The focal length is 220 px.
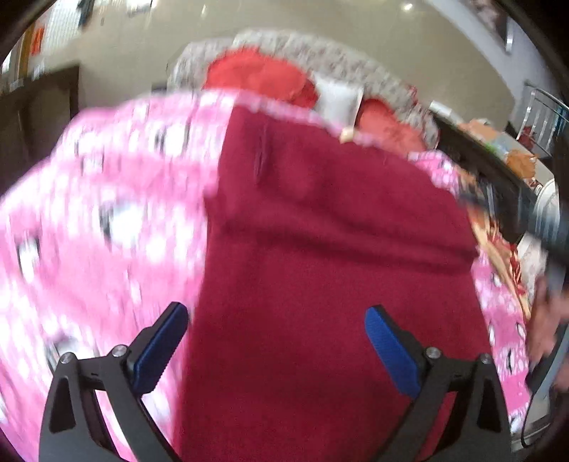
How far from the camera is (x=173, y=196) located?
205mm

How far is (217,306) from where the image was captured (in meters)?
0.134

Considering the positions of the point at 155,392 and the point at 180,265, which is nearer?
the point at 155,392

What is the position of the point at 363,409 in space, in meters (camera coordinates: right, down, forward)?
(0.058, 0.110, 0.104)

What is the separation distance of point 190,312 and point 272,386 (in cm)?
7.3

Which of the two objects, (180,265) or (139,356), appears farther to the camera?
(180,265)

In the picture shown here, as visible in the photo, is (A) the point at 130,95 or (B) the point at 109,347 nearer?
(B) the point at 109,347

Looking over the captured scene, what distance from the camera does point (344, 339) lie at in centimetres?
13.8

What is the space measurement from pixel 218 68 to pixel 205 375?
0.897 m

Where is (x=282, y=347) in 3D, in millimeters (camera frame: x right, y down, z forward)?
(4, 66, 127)

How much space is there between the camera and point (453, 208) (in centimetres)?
31.1

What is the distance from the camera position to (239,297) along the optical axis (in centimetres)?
14.3

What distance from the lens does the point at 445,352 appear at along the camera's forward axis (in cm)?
14.1

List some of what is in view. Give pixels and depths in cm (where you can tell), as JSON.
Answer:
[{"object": "wire chair", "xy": [540, 114]}, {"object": "dark red garment", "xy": [320, 249], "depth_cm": 19.2}, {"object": "cluttered dark table", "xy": [498, 167]}, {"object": "pink patterned bedspread", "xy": [100, 213], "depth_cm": 16.0}]

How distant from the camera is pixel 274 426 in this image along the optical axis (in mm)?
92

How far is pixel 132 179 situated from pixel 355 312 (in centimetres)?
25.8

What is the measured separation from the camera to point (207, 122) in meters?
0.264

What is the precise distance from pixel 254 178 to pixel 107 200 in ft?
0.513
